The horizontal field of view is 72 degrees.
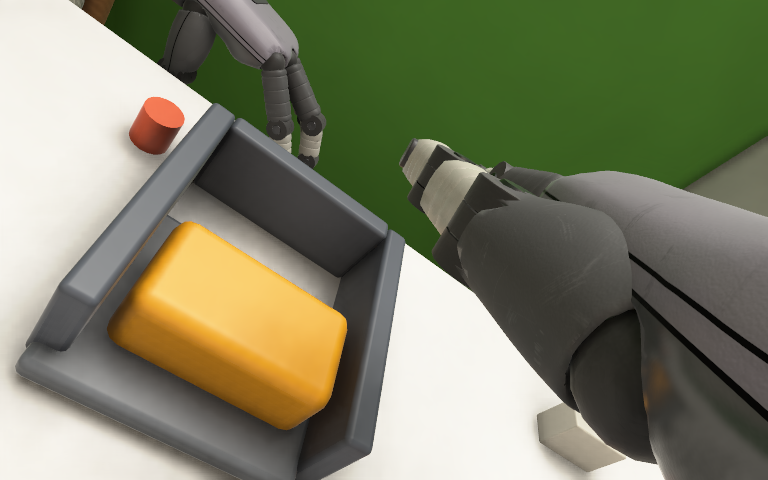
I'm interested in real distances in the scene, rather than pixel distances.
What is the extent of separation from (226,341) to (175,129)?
138 mm

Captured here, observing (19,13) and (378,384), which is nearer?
(378,384)

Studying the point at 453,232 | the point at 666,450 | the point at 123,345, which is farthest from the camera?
the point at 123,345

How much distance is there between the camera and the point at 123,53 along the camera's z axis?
32.9cm

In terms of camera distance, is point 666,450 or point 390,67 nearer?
point 666,450

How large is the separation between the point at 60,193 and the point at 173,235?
0.228 feet

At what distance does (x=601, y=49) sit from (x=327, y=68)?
61.4 centimetres

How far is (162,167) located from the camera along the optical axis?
232 millimetres

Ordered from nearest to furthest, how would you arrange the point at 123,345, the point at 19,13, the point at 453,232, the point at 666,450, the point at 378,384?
the point at 666,450 → the point at 453,232 → the point at 123,345 → the point at 378,384 → the point at 19,13

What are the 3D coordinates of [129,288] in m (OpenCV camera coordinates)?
(-0.111, 0.021, 0.232)

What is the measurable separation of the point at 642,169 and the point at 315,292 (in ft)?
4.026

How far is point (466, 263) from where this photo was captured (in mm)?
104

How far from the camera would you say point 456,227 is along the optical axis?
0.364 ft

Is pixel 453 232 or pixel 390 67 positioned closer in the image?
pixel 453 232

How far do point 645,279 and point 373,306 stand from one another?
0.672ft

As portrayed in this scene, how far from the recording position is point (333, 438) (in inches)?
8.81

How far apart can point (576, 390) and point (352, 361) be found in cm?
18.4

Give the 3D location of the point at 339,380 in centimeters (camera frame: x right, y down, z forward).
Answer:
(-2.1, 6.6, 25.2)

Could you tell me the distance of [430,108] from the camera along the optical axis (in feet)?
4.236

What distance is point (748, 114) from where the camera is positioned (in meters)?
1.198

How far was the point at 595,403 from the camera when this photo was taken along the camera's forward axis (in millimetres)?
72

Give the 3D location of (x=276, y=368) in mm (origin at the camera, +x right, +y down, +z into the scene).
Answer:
(-44, 53, 218)

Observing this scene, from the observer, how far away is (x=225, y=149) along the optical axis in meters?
0.286
